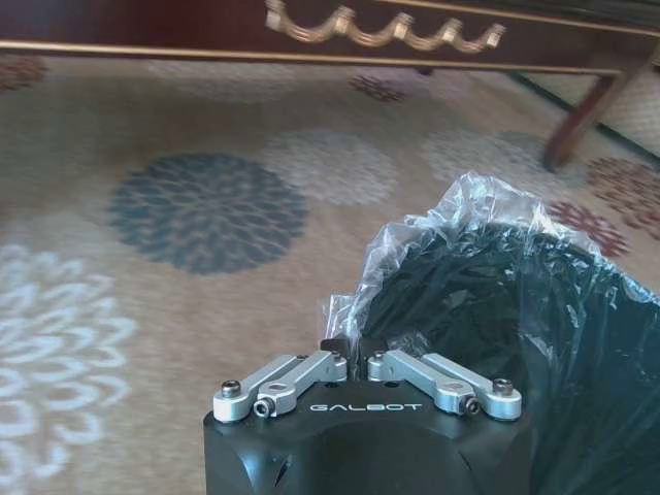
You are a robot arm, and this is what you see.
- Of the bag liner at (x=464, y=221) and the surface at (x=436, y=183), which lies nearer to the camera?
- the bag liner at (x=464, y=221)
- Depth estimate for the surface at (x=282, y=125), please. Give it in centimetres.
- 108.0 cm
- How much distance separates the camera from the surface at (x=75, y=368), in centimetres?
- 51.8 cm
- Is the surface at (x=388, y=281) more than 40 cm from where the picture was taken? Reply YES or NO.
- NO
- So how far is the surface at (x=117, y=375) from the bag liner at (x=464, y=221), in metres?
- 0.488 m
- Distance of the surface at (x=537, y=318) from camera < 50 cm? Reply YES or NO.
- YES
